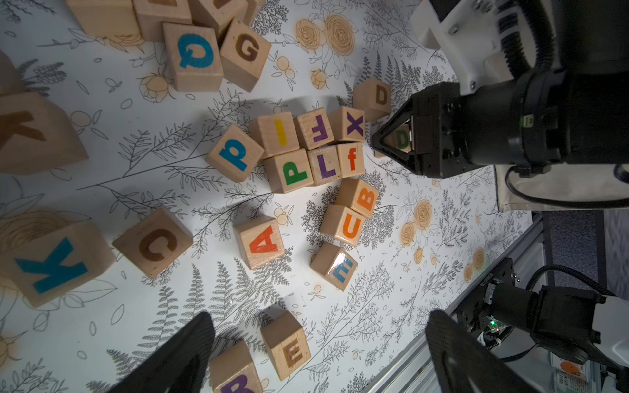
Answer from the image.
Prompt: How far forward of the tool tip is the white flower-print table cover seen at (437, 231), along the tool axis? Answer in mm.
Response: Approximately 213 mm.

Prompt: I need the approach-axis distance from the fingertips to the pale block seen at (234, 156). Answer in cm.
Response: 9.0 cm in the pointing direction.

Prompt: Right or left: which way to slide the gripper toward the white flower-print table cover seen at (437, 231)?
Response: Right for the white flower-print table cover seen at (437, 231).

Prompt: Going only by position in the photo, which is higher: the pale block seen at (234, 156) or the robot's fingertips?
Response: The pale block seen at (234, 156) is higher in the photo.

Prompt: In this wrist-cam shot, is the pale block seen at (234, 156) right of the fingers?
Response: no

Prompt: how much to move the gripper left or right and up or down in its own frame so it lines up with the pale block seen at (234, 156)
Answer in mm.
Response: To line the gripper up with the pale block seen at (234, 156) in its own frame, it should move 59 mm left and 40 mm up.

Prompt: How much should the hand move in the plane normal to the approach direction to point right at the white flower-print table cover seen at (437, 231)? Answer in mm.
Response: The sideways and vertical offset from the gripper's axis to the white flower-print table cover seen at (437, 231) is 182 mm right and 109 mm down.

